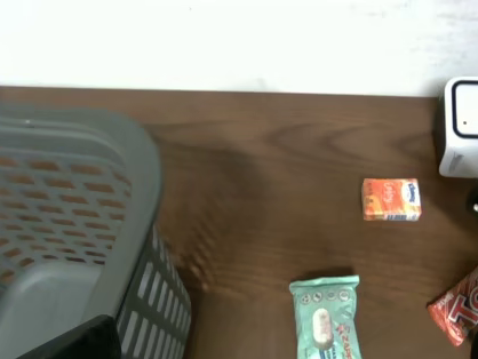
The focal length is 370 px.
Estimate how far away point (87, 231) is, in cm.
37.8
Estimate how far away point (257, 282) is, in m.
0.47
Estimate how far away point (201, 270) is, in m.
0.48
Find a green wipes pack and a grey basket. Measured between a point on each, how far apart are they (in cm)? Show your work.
Green wipes pack: pixel (325, 296), depth: about 43.0 cm
Grey basket: pixel (47, 257), depth: about 45.7 cm
Difference in the image plane: about 34.4 cm
Depth difference = 45.7 - 43.0 = 2.7 cm
Distance = sqrt(difference in the image plane^2 + depth difference^2) = sqrt(34.4^2 + 2.7^2) = 34.5 cm
